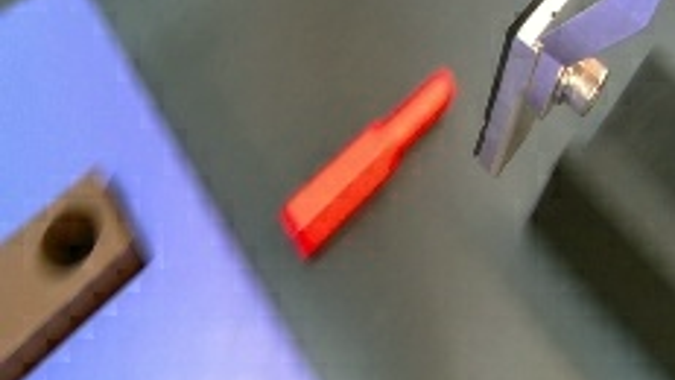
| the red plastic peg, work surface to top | 2.1 centimeters. |
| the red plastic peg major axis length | 10.5 centimeters. |
